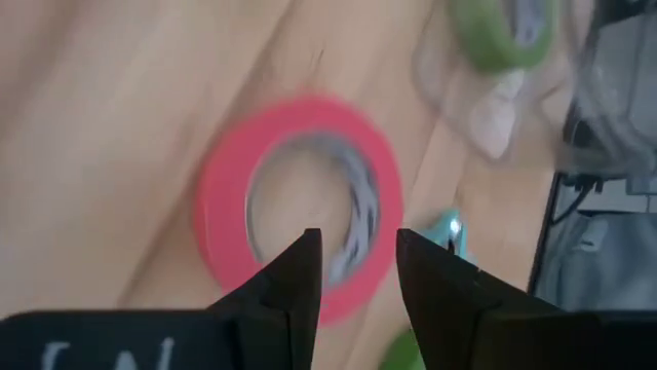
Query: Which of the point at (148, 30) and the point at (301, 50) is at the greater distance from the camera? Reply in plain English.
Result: Comparing the point at (301, 50) and the point at (148, 30), the more distant object is the point at (301, 50).
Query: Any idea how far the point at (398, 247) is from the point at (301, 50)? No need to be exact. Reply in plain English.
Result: The actual distance between the point at (398, 247) and the point at (301, 50) is close to 145 mm.
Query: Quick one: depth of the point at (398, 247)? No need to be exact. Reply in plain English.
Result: Along the camera's viewing axis, the point at (398, 247) is 100 mm out.
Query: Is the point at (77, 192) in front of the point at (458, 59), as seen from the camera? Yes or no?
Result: yes
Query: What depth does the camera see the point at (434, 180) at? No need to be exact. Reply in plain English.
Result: The range from the camera to the point at (434, 180) is 265 mm.
